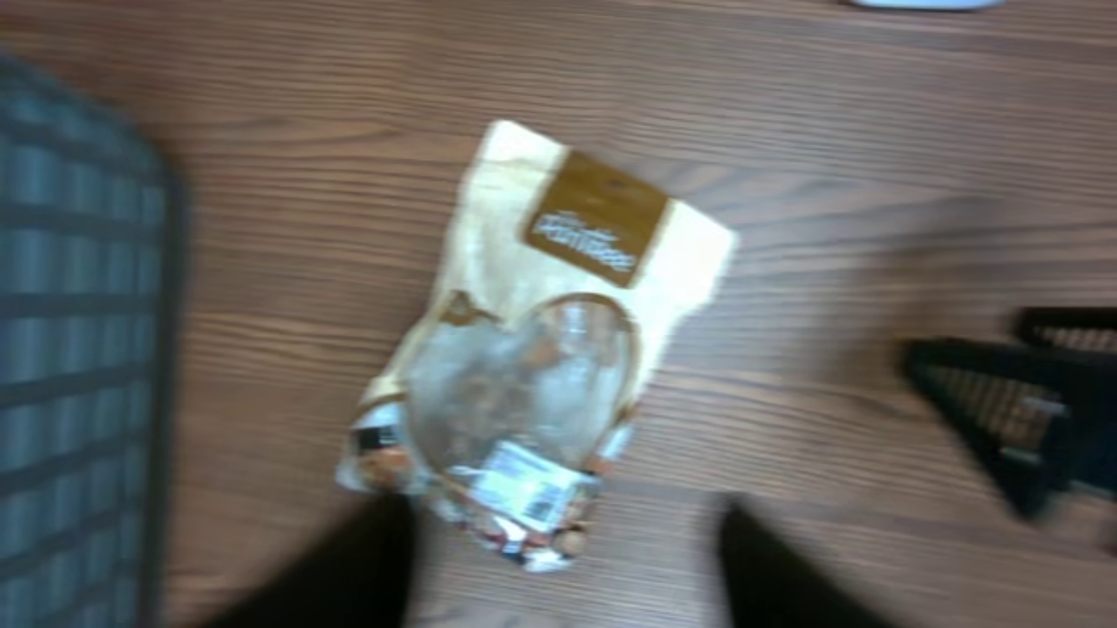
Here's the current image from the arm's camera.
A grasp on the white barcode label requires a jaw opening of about five centimetres.
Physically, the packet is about twenty-two centimetres in length.
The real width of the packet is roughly thirteen centimetres.
